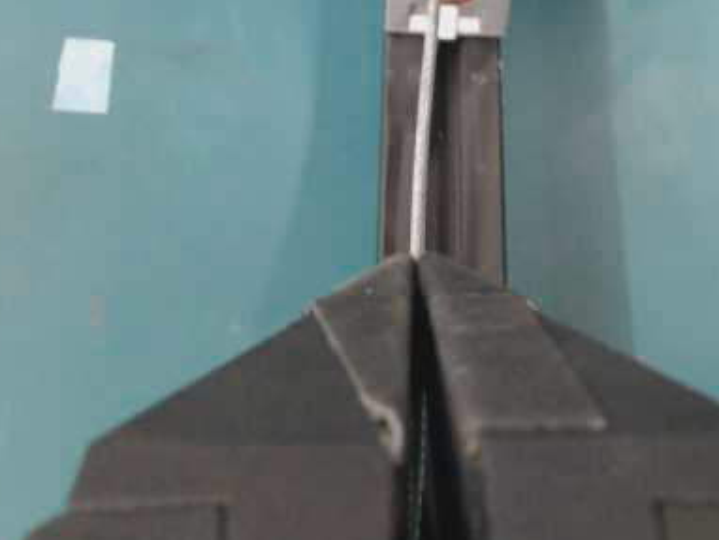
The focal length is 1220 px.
Check which of the small flat pale-blue tape square at <83, 74> and the spot at <27, 452> is farther from the camera.
A: the spot at <27, 452> B: the small flat pale-blue tape square at <83, 74>
Answer: B
Check which of the spot at <618, 539> and the teal table at <74, 313> is farther from the camera.
A: the spot at <618, 539> B: the teal table at <74, 313>
Answer: B
What depth would a depth sensor at the camera report for the spot at <125, 301>?
A: 10.8 centimetres B: 22.5 centimetres C: 5.2 centimetres D: 47.0 centimetres
Answer: B
What's the z-distance of the spot at <546, 243> from the camera?
A: 23.2 centimetres B: 12.8 centimetres C: 7.1 centimetres
Answer: A
Looking at this photo, what's the depth of the spot at <108, 317>?
A: 13.6 centimetres B: 8.2 centimetres C: 36.9 centimetres D: 22.3 centimetres
Answer: D
i need the depth for the spot at <46, 298>
A: 8.3 centimetres B: 22.5 centimetres C: 13.7 centimetres D: 37.1 centimetres
Answer: B
